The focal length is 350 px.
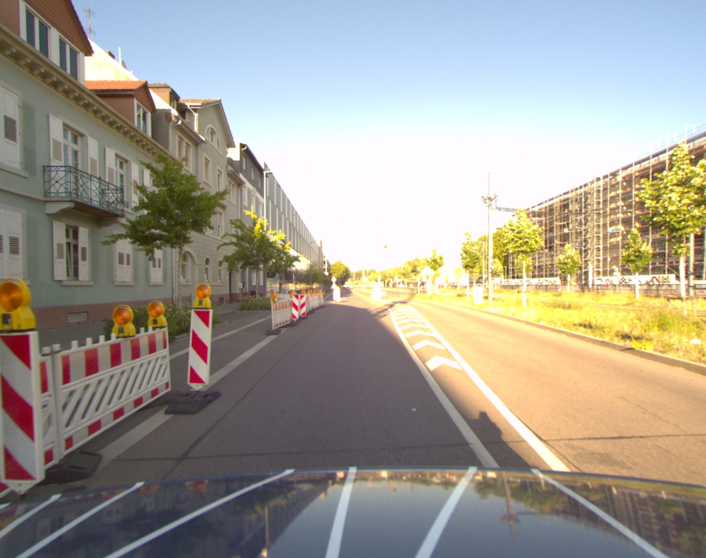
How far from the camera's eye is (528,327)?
1209 centimetres

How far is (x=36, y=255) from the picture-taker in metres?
11.3

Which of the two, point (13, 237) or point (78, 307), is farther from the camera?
point (78, 307)

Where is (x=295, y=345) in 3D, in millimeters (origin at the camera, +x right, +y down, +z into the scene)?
(-1604, 1905, 10032)

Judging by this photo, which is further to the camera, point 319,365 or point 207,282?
point 207,282

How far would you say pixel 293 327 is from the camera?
14190mm

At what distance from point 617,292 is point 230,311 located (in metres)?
36.4

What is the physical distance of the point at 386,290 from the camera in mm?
79844

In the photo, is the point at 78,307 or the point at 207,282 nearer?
the point at 78,307

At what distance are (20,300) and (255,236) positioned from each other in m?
13.9

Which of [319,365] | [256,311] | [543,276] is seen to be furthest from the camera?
[543,276]

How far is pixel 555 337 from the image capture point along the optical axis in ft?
32.2

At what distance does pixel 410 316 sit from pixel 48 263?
565 inches

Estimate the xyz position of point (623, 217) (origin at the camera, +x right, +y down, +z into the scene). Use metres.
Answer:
(44.39, -10.05, 58.31)

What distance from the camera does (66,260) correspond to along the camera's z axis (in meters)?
12.8

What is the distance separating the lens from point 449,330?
472 inches

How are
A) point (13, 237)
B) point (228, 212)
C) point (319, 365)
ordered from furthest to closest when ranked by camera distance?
point (228, 212), point (13, 237), point (319, 365)

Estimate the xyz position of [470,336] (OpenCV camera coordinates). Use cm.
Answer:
(348, 172, 1040)

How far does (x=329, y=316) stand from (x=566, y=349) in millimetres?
12858

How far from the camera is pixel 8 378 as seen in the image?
2.32 metres

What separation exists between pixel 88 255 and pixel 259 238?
11.0 meters

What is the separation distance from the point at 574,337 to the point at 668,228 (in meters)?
5.77

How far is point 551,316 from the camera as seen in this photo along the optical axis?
14.0 meters
